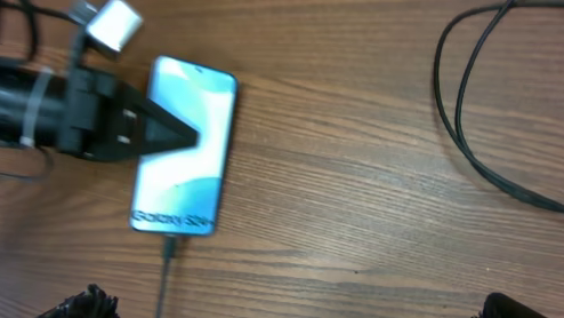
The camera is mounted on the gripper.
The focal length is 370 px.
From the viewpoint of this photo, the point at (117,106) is 30.0 centimeters away.
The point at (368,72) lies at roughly 36.1 centimeters from the camera.
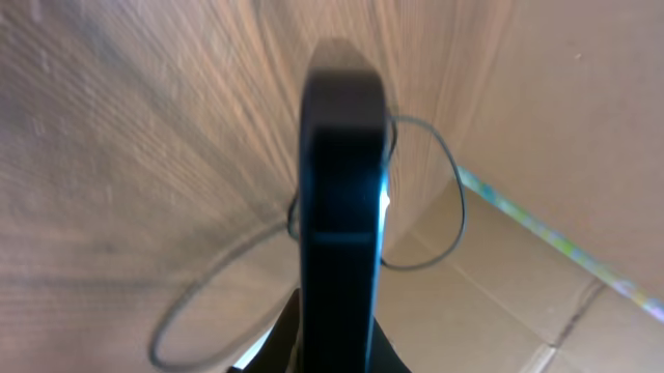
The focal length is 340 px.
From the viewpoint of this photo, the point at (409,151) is 53.9 centimeters away.
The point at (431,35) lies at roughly 35.9 centimeters from the camera.
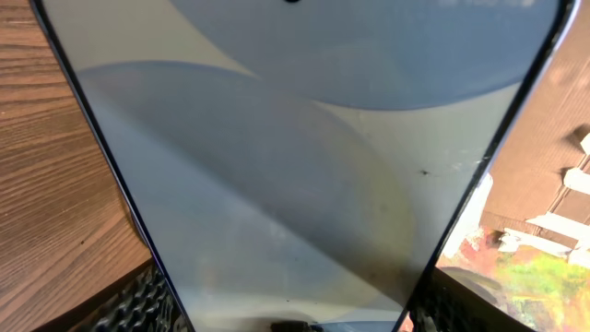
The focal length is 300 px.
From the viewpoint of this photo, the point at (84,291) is 26.8 centimeters away.
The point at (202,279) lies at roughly 8.7 centimeters from the camera.
